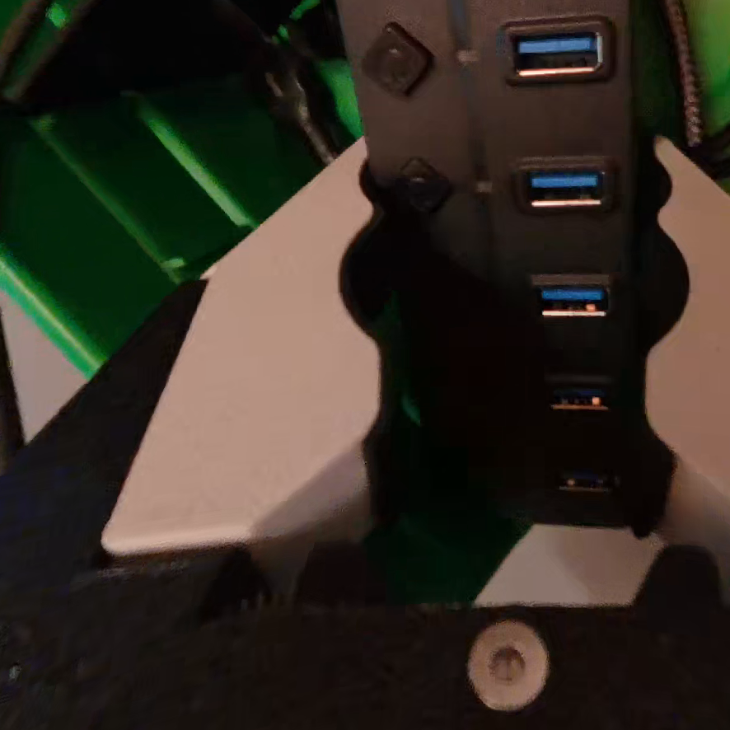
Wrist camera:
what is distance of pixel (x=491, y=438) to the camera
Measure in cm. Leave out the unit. 13.8
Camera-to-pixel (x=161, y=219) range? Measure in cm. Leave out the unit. 15.7
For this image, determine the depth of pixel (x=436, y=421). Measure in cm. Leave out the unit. 14.2
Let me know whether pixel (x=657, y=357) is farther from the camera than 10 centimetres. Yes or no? No.
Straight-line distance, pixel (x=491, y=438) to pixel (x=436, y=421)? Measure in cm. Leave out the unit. 1.2
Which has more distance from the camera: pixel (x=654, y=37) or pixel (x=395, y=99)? pixel (x=654, y=37)
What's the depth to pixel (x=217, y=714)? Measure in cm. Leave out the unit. 5.8
